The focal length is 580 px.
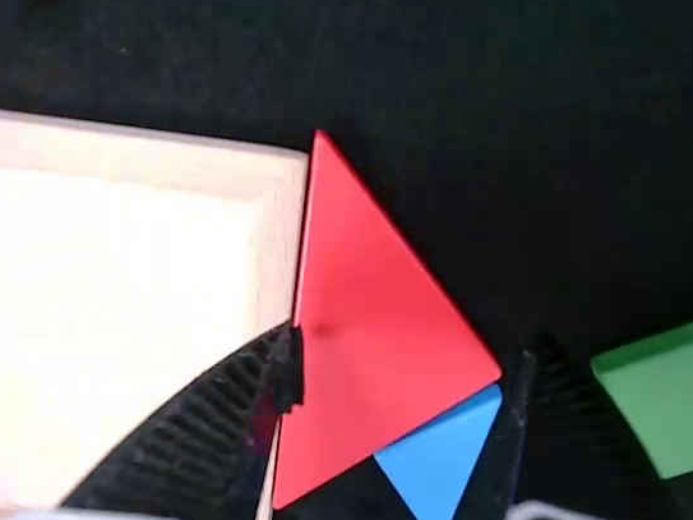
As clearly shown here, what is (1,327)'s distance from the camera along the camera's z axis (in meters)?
0.142

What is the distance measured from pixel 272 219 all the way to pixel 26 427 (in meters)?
0.089

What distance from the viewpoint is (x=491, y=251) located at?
132 mm

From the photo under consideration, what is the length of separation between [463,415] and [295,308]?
0.050 metres

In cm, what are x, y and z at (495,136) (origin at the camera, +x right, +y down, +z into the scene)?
(3.2, -2.6, 12.3)

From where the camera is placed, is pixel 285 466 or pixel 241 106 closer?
pixel 241 106

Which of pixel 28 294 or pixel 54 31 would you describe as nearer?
pixel 54 31

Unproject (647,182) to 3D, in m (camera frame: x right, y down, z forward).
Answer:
(0.065, -0.017, 0.126)

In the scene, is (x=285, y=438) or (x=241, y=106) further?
(x=285, y=438)

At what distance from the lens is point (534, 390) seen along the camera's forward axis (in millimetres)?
104

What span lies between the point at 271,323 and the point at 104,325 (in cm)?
4.1

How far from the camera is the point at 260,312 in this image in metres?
0.139

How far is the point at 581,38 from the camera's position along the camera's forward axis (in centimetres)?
11.6

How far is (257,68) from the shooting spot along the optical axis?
0.120 m

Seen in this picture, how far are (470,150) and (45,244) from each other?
0.099 metres

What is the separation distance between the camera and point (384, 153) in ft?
0.411

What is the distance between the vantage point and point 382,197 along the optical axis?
0.129m

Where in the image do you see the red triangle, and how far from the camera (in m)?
(357, 299), 0.135 m
